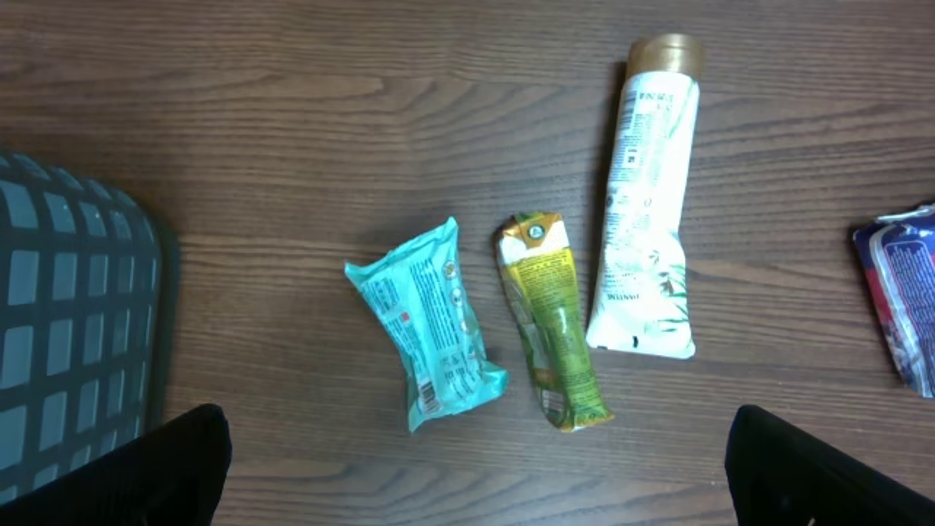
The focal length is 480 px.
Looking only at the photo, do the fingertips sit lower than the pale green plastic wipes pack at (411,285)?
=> Yes.
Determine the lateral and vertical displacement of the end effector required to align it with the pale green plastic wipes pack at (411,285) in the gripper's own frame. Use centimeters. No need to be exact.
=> The gripper should go 4 cm left and 8 cm down.
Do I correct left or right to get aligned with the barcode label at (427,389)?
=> The answer is left.
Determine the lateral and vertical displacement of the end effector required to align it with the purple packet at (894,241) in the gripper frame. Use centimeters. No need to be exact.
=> In the gripper frame, pointing the fingers straight at the purple packet at (894,241) calls for a shift of 28 cm right and 5 cm down.
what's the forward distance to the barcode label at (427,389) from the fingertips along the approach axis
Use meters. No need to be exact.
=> 0.18 m.
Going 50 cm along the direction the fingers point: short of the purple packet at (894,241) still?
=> No.
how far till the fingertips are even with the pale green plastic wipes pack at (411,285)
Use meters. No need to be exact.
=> 0.21 m ahead.
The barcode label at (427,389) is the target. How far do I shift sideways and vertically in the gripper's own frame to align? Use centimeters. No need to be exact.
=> In the tool frame, pointing the fingers straight at the barcode label at (427,389) calls for a shift of 3 cm left and 14 cm down.
